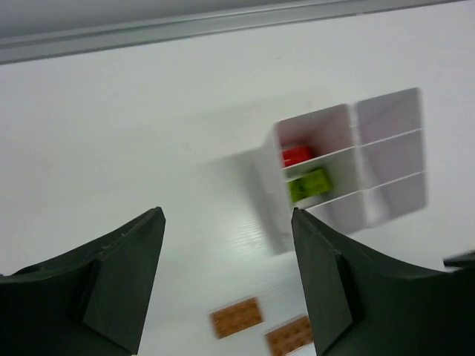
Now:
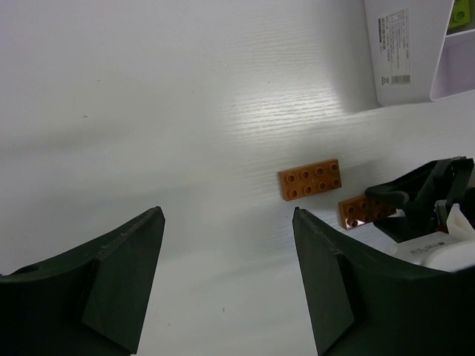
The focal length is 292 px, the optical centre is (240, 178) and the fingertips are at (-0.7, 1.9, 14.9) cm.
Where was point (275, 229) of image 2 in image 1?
out of view
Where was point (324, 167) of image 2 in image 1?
[246, 306]
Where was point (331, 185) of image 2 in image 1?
[253, 321]
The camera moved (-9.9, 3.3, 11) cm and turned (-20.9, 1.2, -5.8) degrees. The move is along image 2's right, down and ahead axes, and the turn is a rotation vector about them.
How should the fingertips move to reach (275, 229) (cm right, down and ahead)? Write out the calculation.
Same point in image 1: out of view, so can't triangulate
Depth by eye ≈ 31.3 cm
Right of the camera = (x − centre x) × depth ÷ focal length = (275 − 240) × 31.3 ÷ 292 = 3.8 cm
Down from the camera = (y − centre y) × depth ÷ focal length = (229 − 178) × 31.3 ÷ 292 = 5.5 cm
Offset = (right, down, depth) − fingertips = (3.8, 5.5, 31.3) − (-0.7, 1.9, 14.9) = (4.5, 3.6, 16.4) cm
Would closing now pinch that exact spot? no
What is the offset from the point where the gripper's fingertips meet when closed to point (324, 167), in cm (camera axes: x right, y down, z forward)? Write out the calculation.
Same point in image 1: (246, 306)
Lens distortion: small
With the camera's turn undone = (246, 306) rotated by (20.9, -1.2, 5.8) degrees = (233, 192)
Shift in x = 233 − 324 = -91 px
Pixels from centre = 233 − 240 = -7 px
Depth = (focal length × move right − pixels from centre × move ahead) ÷ shift = (292 × (-9.9) − (-7) × 11) ÷ (-91) = (-2890.8 − (-77)) ÷ (-91) = -2813.8 ÷ (-91) = 30.9 cm
Right of the camera = (x − centre x) × depth ÷ focal length = (324 − 240) × 30.9 ÷ 292 = 8.9 cm
Down from the camera = (y − centre y) × depth ÷ focal length = (167 − 178) × 30.9 ÷ 292 = -1.2 cm
Offset = (right, down, depth) − fingertips = (8.9, -1.2, 30.9) − (-0.7, 1.9, 14.9) = (9.6, -3.1, 16.0) cm
Would closing now pinch that exact spot? no
